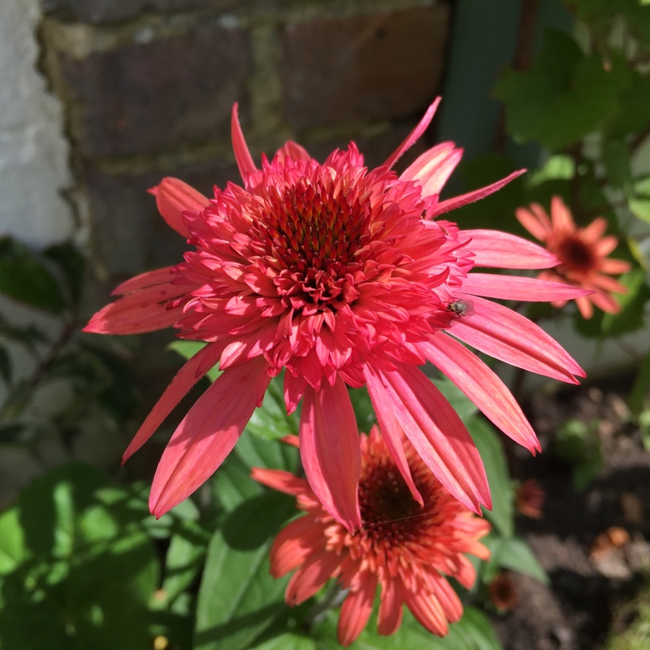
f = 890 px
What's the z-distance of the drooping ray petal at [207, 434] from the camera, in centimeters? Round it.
18 cm, roughly.
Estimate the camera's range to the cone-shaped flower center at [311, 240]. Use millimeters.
I'd estimate 193 mm.
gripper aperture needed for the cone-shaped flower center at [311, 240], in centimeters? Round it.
That'd be about 3 cm.
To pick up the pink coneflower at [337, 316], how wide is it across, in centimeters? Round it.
Around 10 cm across.
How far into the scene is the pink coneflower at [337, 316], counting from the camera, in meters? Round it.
0.19 m or so.
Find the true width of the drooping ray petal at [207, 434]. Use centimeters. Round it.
The drooping ray petal at [207, 434]: about 1 cm.
